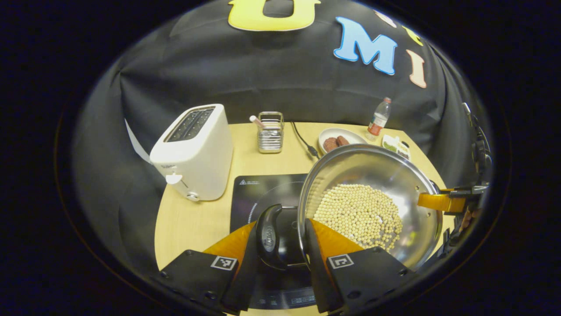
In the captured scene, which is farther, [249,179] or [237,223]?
[249,179]

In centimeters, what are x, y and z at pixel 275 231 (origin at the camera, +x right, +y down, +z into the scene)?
(-0.4, 7.5, 11.2)

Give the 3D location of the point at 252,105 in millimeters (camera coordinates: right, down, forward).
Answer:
(-112, -246, 525)

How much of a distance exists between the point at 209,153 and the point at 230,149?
15.5 centimetres

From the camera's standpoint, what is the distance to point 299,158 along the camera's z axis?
0.456 m

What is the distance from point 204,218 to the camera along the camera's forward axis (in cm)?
28.4

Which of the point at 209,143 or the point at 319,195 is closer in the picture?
the point at 319,195

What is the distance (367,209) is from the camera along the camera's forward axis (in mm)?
202

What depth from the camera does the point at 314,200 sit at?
0.647 feet

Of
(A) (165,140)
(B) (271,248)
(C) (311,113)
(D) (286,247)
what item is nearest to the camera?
(B) (271,248)

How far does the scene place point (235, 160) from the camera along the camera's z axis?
1.419 ft

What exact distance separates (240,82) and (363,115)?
0.616 m

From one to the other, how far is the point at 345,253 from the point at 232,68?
58.9cm

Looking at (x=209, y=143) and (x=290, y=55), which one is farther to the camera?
(x=290, y=55)

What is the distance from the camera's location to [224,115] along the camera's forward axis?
352mm

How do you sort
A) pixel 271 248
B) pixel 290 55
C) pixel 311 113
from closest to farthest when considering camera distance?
pixel 271 248, pixel 290 55, pixel 311 113

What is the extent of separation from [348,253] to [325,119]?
646 millimetres

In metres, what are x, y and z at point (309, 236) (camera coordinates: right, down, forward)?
(0.026, 0.077, 0.103)

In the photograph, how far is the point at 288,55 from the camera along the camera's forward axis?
376mm

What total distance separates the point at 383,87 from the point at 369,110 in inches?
7.12

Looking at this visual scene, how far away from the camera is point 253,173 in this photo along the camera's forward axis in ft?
1.319

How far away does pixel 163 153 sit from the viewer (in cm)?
19.4

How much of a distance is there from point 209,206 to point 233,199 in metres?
0.095
